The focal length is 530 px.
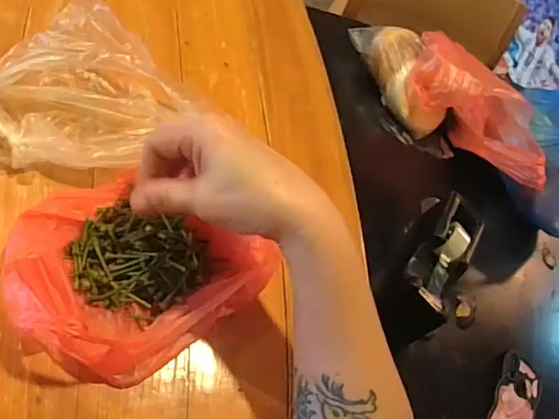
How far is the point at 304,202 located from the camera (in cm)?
29.0

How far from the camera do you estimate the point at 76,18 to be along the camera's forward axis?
0.391 metres

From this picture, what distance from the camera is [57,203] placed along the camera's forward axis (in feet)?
1.117

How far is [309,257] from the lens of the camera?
0.296 metres

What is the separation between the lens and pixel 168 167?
31.9 cm

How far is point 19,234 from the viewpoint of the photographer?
1.033 feet

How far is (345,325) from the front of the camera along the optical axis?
29.5 centimetres

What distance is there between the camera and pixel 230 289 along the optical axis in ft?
1.186

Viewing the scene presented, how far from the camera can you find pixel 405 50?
633 millimetres
